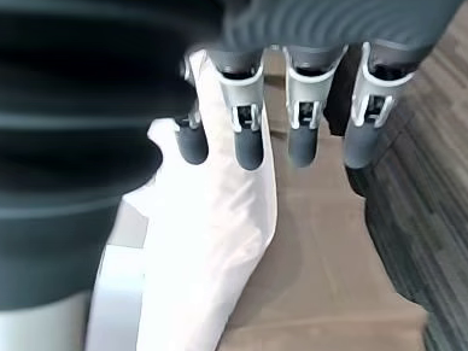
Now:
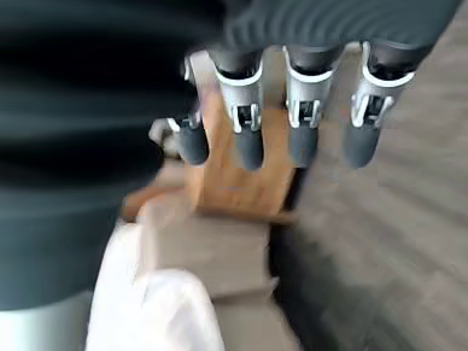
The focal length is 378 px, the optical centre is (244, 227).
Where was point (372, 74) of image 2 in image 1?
on the gripper
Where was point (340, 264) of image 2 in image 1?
hidden
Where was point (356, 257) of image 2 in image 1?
hidden
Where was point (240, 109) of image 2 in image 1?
on the gripper
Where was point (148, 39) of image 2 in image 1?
on the gripper
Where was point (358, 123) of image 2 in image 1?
on the gripper
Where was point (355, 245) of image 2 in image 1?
hidden
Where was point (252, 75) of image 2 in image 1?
on the gripper
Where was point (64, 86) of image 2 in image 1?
on the gripper
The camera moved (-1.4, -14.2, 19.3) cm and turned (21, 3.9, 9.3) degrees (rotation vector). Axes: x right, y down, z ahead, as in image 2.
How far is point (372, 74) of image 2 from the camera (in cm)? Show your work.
Match in image 1: it moves with the camera, so can't triangulate
Depth ≈ 12.3 cm
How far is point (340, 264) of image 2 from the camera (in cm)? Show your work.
Match in image 1: hidden, so can't triangulate
Depth ≈ 118.0 cm
